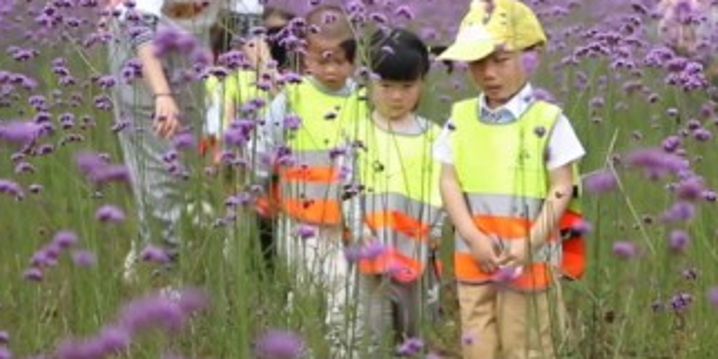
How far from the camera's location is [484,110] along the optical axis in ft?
16.1

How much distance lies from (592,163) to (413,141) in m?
0.87

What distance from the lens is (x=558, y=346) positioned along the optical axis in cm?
474

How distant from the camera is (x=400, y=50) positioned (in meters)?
5.32

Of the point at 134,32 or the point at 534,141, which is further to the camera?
the point at 134,32

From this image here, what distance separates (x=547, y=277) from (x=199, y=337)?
0.98 metres

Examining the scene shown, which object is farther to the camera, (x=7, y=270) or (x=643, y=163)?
(x=7, y=270)

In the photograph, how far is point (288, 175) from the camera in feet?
17.5

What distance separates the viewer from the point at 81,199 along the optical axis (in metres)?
5.77

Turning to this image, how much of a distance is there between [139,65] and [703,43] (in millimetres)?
1886

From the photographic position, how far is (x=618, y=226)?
556cm

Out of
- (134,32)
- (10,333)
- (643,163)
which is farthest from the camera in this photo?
(134,32)

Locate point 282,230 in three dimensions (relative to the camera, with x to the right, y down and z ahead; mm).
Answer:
(-213, 142, 5357)

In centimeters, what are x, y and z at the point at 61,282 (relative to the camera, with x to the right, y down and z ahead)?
(-88, 30, 573)

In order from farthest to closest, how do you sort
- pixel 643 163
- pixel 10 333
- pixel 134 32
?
1. pixel 134 32
2. pixel 10 333
3. pixel 643 163

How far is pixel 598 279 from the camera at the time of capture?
16.6 feet

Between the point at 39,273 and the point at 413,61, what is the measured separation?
1.50 m

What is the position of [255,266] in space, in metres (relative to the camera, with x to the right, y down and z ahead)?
(-0.29, 0.24, 5.33)

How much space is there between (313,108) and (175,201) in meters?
0.54

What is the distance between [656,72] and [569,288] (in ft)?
4.00

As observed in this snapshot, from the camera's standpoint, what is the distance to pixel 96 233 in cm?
555

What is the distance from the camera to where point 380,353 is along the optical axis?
16.1 feet

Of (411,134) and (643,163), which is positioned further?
(411,134)
